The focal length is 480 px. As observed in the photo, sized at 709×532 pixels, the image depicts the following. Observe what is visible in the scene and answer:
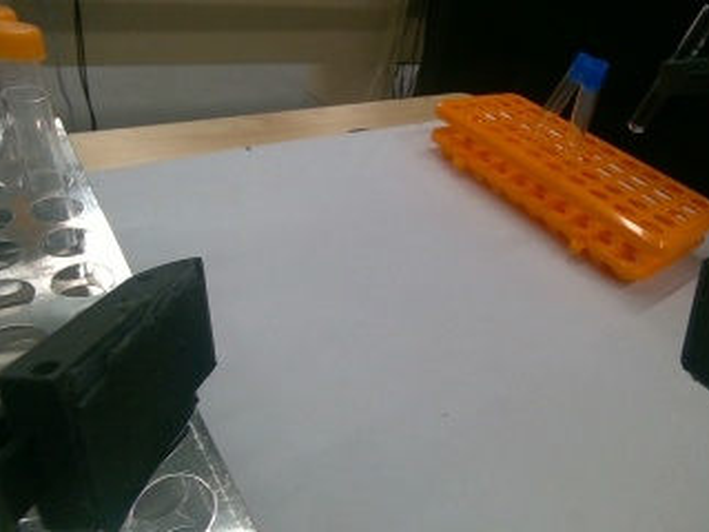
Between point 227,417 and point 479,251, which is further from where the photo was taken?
point 479,251

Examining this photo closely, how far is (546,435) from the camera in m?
0.24

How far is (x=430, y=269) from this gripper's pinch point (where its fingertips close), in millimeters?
224

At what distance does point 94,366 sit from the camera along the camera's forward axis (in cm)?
6.2

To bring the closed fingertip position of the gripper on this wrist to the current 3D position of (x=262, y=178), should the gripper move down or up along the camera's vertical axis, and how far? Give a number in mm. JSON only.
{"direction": "up", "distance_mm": 71}

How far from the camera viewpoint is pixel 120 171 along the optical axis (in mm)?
365

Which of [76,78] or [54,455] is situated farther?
[76,78]

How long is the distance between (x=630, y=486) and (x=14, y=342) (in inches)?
10.23

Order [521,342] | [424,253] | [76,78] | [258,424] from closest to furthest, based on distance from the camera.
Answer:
[258,424], [521,342], [424,253], [76,78]

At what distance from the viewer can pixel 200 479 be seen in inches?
5.11

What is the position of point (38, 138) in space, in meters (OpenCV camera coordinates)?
(-0.136, -0.055, 0.220)

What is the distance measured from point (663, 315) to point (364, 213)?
0.23m

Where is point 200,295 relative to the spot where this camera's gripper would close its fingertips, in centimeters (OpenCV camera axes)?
(-4.6, 0.3, -2.5)

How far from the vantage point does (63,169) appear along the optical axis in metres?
0.23

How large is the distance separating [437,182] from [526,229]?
9.0 centimetres

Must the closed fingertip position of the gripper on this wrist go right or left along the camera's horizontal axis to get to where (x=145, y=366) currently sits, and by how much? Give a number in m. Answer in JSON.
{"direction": "left", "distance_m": 0.049}

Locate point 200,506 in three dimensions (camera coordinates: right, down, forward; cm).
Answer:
(-3.9, 6.1, 12.5)

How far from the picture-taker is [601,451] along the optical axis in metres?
0.23

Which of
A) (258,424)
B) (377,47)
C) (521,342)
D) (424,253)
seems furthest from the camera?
(377,47)

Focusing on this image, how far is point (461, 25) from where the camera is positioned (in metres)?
1.38

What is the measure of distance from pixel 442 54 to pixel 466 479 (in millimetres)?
1434

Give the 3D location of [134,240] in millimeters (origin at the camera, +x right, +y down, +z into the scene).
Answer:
(-135, -16, 308)

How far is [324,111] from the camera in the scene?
55.8 centimetres

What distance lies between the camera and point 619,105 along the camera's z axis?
1.07 m

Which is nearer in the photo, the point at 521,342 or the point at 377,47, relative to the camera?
the point at 521,342

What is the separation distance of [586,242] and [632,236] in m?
0.04

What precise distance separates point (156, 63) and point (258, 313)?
1.44 m
